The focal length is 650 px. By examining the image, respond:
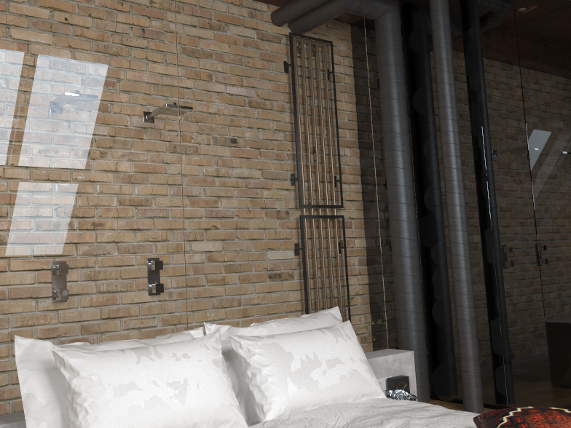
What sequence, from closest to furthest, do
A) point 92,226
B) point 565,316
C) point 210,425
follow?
1. point 210,425
2. point 92,226
3. point 565,316

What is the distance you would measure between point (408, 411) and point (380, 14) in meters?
3.31

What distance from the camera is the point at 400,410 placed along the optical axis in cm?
273

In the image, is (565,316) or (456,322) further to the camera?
(456,322)

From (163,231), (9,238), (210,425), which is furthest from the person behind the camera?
(163,231)

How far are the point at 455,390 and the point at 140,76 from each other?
3191 millimetres

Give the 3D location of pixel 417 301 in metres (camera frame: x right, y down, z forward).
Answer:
(0.98, 0.65, 4.82)

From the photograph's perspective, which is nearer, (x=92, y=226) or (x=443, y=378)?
(x=92, y=226)

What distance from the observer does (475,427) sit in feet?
7.84

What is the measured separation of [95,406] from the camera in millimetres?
2327

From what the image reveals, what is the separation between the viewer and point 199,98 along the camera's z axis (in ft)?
11.2

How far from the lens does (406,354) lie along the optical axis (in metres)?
3.88

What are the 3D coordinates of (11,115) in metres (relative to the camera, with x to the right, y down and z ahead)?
(-1.21, -0.43, 2.82)

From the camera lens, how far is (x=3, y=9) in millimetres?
2846

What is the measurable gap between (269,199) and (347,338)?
917mm

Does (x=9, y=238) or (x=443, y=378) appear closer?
(x=9, y=238)

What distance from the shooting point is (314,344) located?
3.03m

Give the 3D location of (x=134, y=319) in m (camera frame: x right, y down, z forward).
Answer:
(-0.72, 0.50, 3.08)

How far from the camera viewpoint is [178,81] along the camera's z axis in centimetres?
335

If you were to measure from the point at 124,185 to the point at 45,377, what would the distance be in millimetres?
1002

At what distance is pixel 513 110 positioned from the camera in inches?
173

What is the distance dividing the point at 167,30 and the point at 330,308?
1814 mm

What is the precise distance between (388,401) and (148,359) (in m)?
1.16
